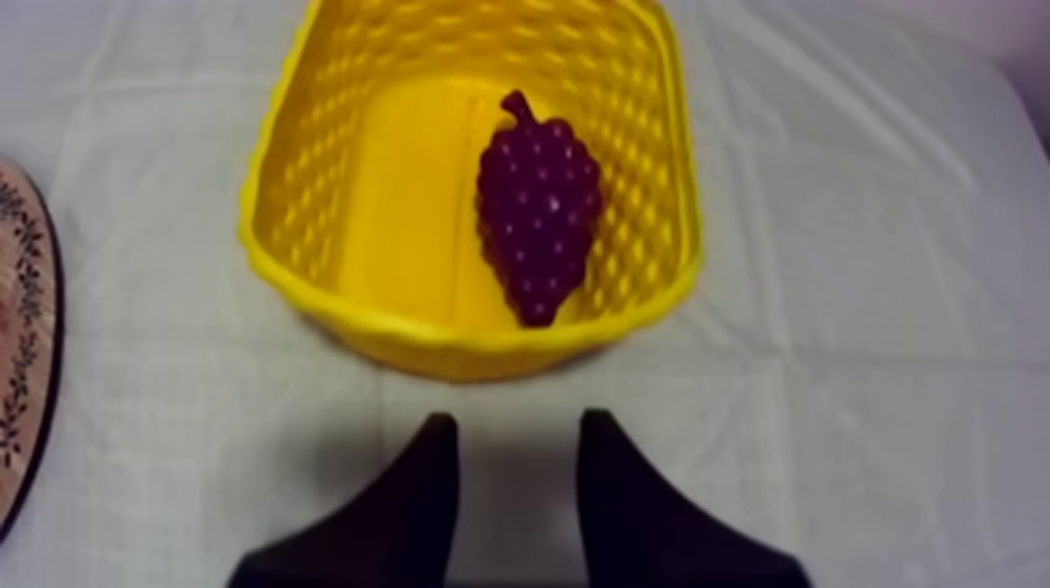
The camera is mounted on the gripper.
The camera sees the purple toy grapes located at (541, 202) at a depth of 29.3 cm.
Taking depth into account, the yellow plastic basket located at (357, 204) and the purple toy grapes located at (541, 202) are 10.4 cm apart.
